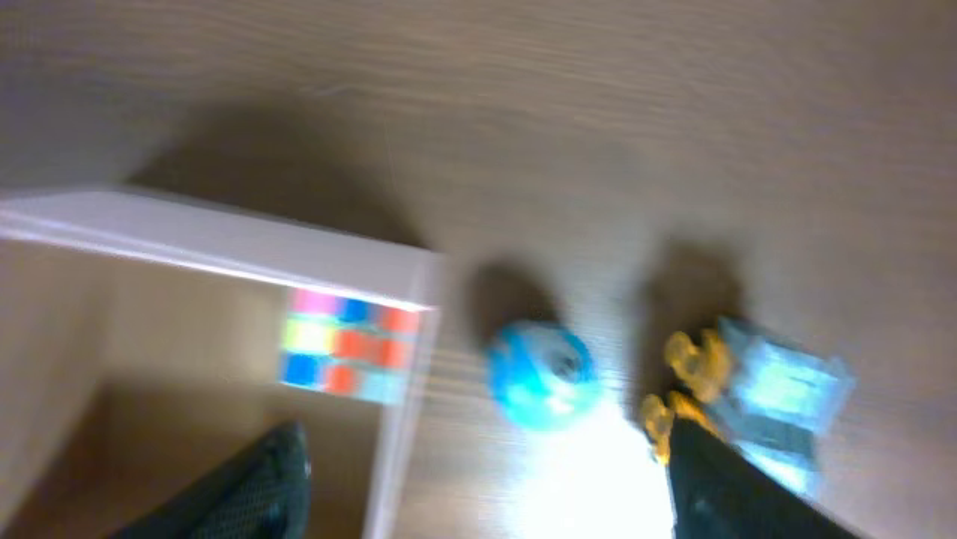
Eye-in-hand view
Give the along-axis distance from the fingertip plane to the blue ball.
13 cm

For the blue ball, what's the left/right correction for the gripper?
right: 3 cm

